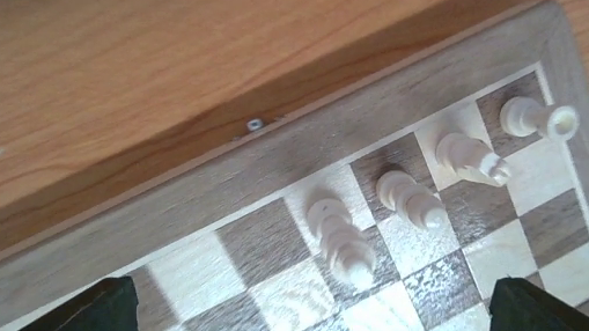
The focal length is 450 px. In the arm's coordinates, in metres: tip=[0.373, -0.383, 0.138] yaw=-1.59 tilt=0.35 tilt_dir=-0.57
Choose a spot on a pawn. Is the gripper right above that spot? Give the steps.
Pawn: at (347, 252)
Spot straight below the gripper: (271, 197)
Error right in the image ≈ 0.019 m
Error up in the image ≈ -0.007 m
Image right, in the arm's axes = (cos(yaw), sin(yaw)) = (cos(-1.59), sin(-1.59)) = (-0.019, -1.000)
Image up, in the arm's axes = (-sin(yaw), cos(yaw)) = (1.000, -0.019)
Move = error right · image right + error up · image up = 0.019 · (-0.019, -1.000) + (-0.007) · (1.000, -0.019) = (-0.007, -0.019) m
Goal = tip + move = (0.373, -0.383) + (-0.007, -0.019) = (0.366, -0.402) m
Distance to move = √((-0.007)² + (-0.019)²) = 0.02025 m
Lined up (within 0.02 m)? 0.02025 ≥ 0.02, so no
